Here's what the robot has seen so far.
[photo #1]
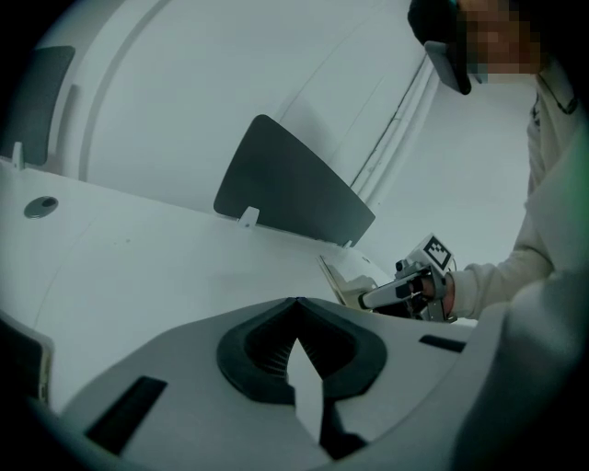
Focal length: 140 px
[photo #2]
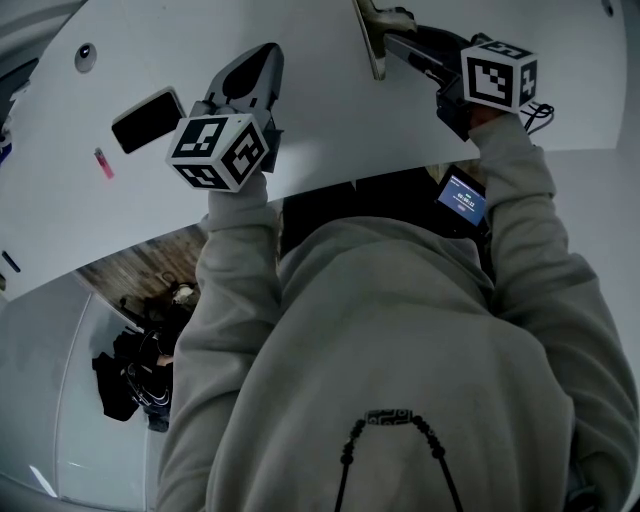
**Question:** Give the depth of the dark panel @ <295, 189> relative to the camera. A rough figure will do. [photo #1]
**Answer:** 37cm

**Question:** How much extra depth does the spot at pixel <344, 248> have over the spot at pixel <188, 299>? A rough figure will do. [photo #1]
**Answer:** 58cm

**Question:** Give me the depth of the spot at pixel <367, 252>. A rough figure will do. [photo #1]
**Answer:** 84cm

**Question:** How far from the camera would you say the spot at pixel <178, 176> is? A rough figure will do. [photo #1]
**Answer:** 26cm

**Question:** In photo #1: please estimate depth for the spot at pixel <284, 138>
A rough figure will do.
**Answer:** 27cm

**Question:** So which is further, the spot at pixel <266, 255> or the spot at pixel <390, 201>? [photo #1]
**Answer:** The spot at pixel <390, 201>

